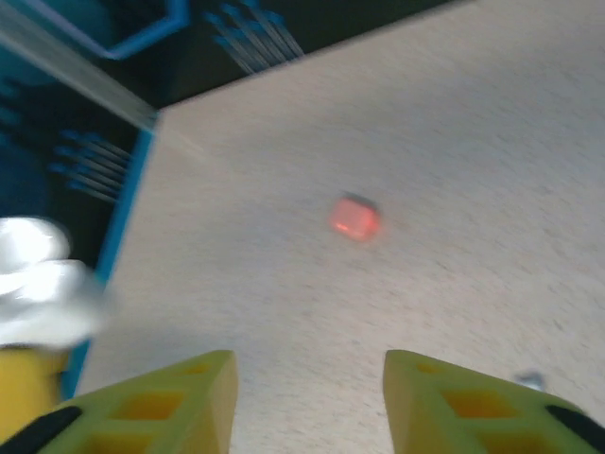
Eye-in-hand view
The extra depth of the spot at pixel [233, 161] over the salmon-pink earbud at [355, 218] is 19 centimetres.
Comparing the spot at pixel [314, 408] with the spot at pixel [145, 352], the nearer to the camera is the spot at pixel [314, 408].
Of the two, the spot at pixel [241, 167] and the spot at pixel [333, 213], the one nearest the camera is the spot at pixel [333, 213].
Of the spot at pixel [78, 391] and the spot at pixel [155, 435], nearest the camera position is the spot at pixel [155, 435].
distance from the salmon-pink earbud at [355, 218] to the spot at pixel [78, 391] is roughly 58 centimetres
